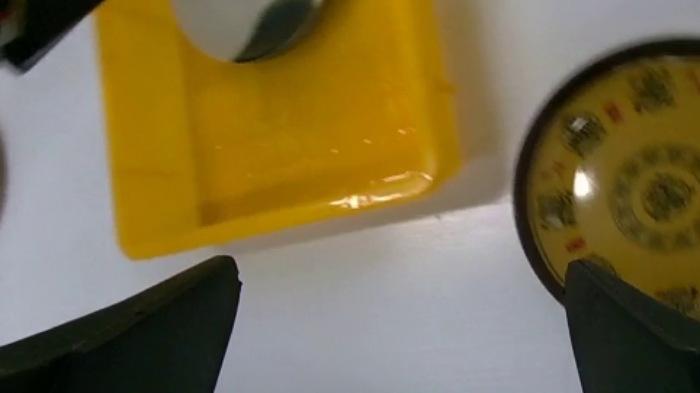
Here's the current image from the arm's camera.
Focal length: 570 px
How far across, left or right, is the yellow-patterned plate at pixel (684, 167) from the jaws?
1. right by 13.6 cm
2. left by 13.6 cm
1. right by 13.6 cm

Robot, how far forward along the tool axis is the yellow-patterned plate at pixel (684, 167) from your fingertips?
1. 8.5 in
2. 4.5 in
2. 4.5 in

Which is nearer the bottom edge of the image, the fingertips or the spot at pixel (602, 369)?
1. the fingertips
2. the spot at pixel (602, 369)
2. the spot at pixel (602, 369)

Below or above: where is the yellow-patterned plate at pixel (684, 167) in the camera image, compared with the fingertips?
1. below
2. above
2. above

